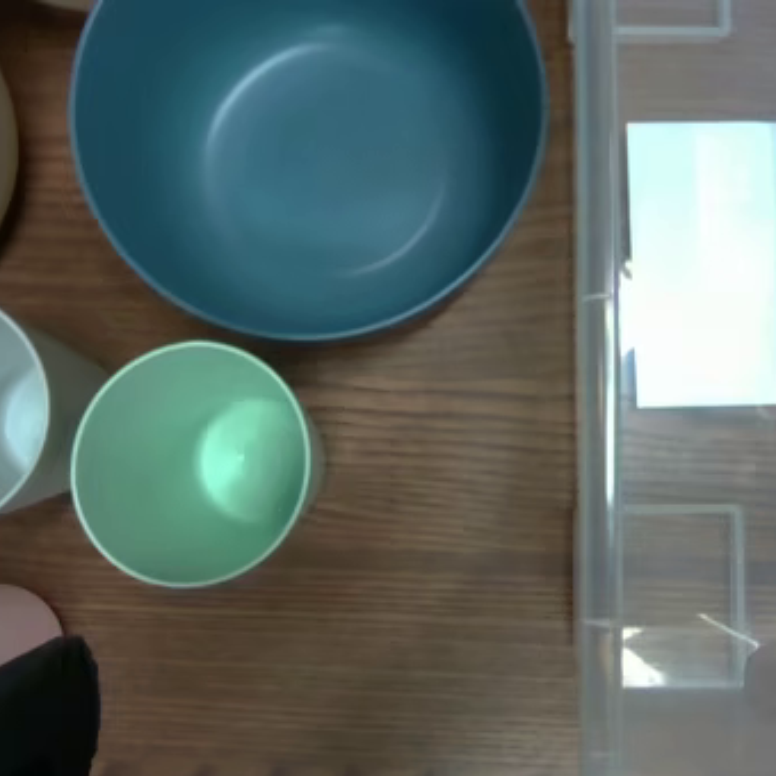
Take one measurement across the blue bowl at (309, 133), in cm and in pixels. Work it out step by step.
Real span ≈ 16.1 cm
Edges: (78, 170), (537, 170)
Span in pixels = 537 - 78 = 459 px
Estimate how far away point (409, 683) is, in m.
0.312
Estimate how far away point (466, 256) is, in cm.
28.8
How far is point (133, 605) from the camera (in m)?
0.313
